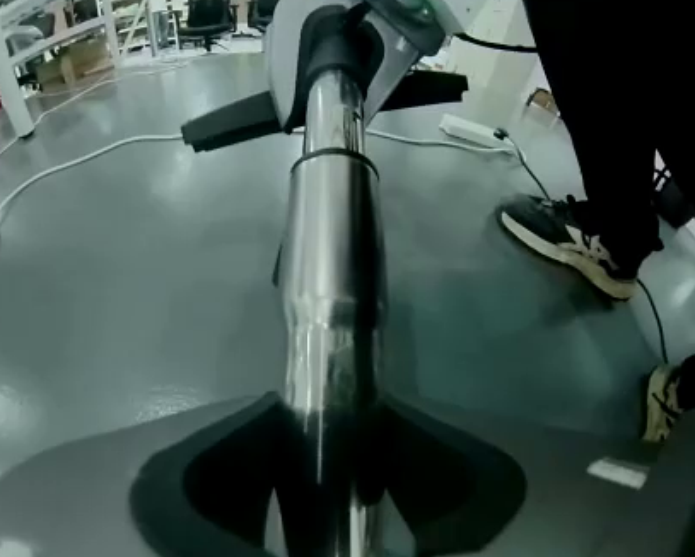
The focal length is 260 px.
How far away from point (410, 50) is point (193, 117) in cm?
61.9

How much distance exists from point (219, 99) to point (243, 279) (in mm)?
681

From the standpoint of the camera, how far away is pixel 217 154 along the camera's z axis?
1.377ft

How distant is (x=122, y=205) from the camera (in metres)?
0.305

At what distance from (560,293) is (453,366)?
0.857ft

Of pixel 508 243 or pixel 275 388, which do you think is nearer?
pixel 275 388

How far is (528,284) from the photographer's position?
347 mm

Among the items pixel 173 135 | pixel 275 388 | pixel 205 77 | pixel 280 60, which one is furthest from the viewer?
pixel 205 77

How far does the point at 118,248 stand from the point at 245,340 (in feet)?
0.731

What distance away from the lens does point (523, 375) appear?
25.7 centimetres

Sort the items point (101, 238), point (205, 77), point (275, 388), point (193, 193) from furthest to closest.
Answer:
1. point (205, 77)
2. point (193, 193)
3. point (101, 238)
4. point (275, 388)

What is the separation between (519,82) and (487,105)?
155.2 cm

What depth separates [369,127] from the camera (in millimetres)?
583

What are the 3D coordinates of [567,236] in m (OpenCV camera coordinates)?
(0.374, -0.067, 0.363)

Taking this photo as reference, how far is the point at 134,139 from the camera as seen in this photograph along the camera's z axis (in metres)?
0.425

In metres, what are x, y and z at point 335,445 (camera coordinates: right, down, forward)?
(-0.003, 0.057, 0.080)

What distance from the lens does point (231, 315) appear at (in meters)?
0.241

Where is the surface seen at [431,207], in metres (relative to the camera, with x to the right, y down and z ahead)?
(0.141, -0.118, 0.415)

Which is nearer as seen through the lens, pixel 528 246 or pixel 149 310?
pixel 149 310

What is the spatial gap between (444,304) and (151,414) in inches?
12.58

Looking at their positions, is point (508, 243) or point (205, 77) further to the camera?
point (205, 77)

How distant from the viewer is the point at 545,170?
2.166ft

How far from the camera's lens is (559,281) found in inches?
14.49
